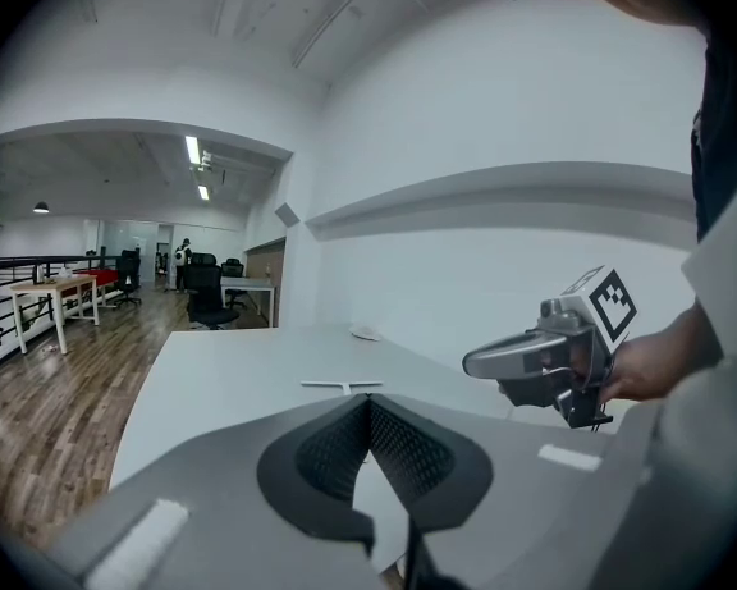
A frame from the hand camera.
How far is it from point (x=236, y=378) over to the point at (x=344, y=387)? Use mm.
330 millimetres.
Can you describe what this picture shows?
A fisheye view over a dark gripper's jaws shows a white table, a person at the right holding a device with a black-and-white marker cube, and an office with desks and chairs in the background.
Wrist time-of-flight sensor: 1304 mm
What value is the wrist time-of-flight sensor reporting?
1304 mm
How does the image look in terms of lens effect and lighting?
Wide fisheye distortion, dark corners, cool indoor light
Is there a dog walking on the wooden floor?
No, there is no dog on the floor.
